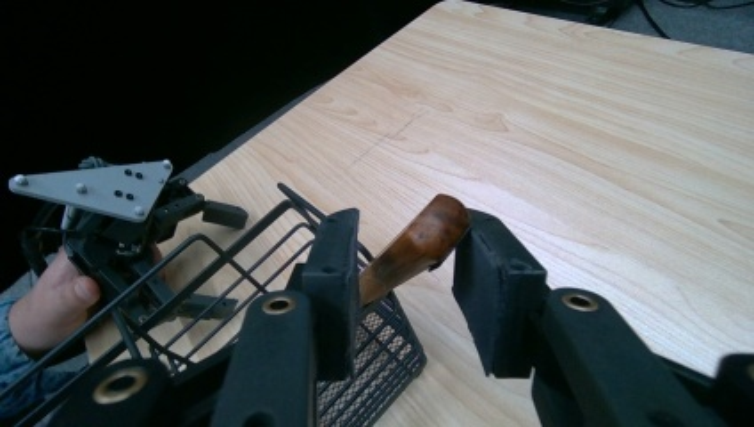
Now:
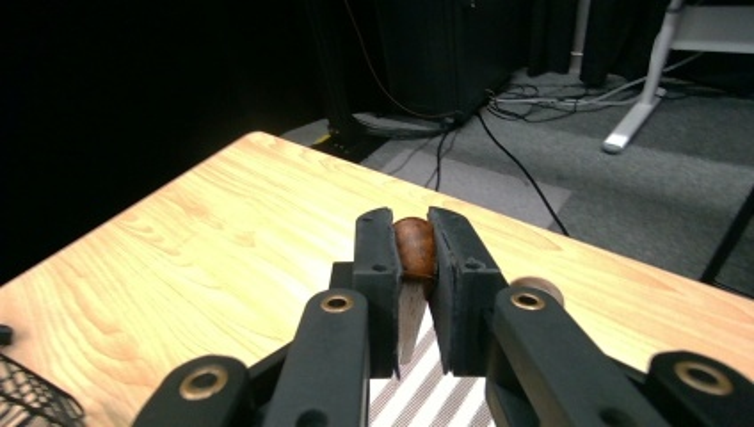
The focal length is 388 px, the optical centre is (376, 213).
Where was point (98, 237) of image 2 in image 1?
[293, 120]
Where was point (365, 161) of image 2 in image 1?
hidden
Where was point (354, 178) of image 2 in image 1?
[626, 48]
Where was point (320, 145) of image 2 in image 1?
hidden
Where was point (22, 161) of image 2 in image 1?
[159, 54]
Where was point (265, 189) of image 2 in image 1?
[493, 64]
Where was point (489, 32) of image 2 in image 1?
out of view
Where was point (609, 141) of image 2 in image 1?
out of view
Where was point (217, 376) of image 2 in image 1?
on the gripper
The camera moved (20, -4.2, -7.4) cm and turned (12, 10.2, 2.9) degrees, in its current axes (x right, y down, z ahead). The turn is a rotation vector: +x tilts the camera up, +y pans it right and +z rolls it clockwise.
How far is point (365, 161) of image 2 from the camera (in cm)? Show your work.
In image 1: hidden, so can't triangulate
Estimated depth ≈ 173.8 cm
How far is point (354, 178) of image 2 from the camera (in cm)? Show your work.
In image 1: (626, 48)
Lens distortion: small
With the camera's turn undone = (626, 48) rotated by (-12, -10.2, -2.9) degrees = (520, 138)
Disparity in x = 520 − 354 = 166 px
Pixels from centre = 520 − 376 = 144 px
Depth = (focal length × move right − pixels from centre × move ahead) / disparity = (388 × 20 − 144 × (-7.4)) / 166 = (7760 − (-1065.6)) / 166 = 8825.6 / 166 = 53.2 cm
